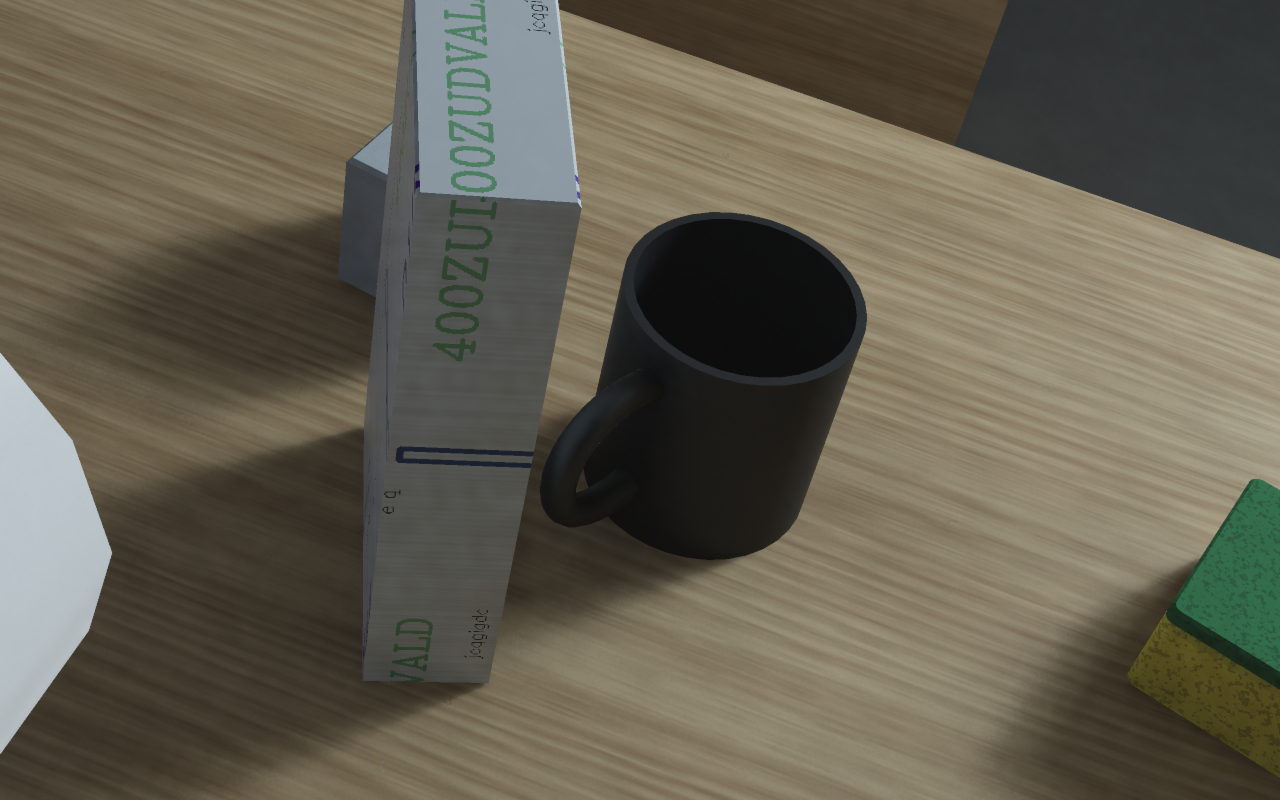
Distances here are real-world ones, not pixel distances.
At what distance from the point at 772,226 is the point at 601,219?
118 millimetres

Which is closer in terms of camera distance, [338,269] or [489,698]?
[489,698]

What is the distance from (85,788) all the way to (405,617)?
9.0 cm

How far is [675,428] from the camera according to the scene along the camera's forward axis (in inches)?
20.21

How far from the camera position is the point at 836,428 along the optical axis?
597 mm

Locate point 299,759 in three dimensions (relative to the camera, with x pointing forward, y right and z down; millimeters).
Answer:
(480, -89, 93)

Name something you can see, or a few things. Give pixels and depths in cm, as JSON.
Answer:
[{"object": "box", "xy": [462, 327], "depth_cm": 40.4}]

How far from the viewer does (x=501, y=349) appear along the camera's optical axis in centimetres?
41.1

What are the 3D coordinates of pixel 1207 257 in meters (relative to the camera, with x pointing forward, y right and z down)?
(0.692, 0.213, -0.053)

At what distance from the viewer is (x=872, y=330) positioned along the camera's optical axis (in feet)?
2.073

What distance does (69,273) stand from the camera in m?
0.585

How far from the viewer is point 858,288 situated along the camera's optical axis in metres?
0.529

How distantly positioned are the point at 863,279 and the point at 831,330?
0.110 m

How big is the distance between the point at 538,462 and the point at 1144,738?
0.642ft

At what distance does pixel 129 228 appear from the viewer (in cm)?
60.4

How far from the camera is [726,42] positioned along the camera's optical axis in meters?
1.563

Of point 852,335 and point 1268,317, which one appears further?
point 1268,317

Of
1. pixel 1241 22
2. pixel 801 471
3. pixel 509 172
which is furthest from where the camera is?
pixel 1241 22
